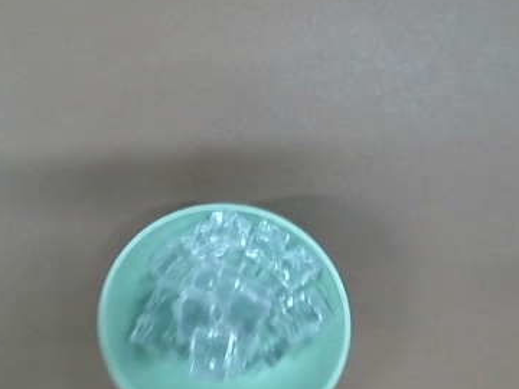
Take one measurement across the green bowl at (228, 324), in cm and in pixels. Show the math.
Actual size ≈ 13.3 cm
Endpoints: (98, 324), (349, 324)
Size in pixels = 349 - 98 = 251 px
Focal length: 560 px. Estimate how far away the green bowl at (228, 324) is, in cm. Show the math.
Distance = focal length · actual size / size in pixels = 560 · 13.3 / 251 = 29.7 cm
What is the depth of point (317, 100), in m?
0.325
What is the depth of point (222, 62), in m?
0.323
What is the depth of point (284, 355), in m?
0.323
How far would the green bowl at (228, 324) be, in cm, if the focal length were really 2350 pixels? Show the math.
Distance = focal length · actual size / size in pixels = 2350 · 13.3 / 251 = 124.5 cm
